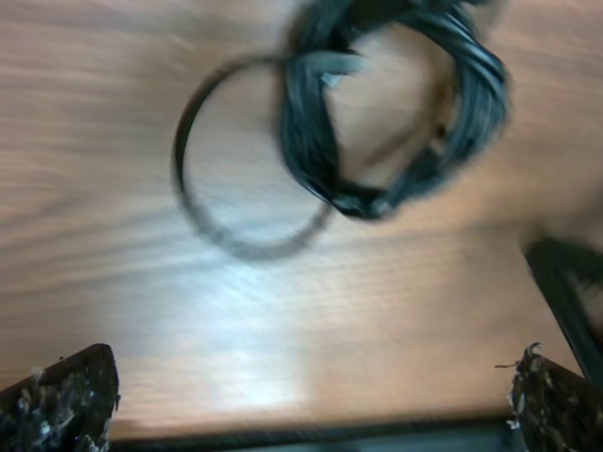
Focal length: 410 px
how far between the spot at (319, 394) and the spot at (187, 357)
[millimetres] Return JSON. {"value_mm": 107}
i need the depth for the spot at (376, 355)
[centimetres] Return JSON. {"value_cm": 30.5}
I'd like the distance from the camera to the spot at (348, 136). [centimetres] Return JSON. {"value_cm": 22.5}
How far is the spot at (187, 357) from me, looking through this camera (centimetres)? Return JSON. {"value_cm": 28.7}
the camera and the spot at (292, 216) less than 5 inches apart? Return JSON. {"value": false}
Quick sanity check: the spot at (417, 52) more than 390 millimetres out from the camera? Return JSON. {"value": false}
